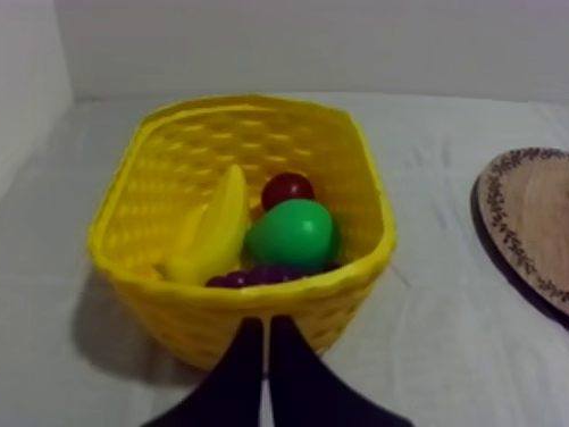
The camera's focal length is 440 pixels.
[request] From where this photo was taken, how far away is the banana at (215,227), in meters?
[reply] approx. 0.340m
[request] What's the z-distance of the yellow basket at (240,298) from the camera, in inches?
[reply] approx. 8.4in
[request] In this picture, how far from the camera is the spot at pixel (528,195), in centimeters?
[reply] approx. 43.2cm
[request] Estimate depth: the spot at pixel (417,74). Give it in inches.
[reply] approx. 24.9in
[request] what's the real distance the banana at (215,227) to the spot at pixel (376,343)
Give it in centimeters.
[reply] approx. 15.2cm
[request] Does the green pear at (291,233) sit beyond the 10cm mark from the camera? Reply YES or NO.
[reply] YES
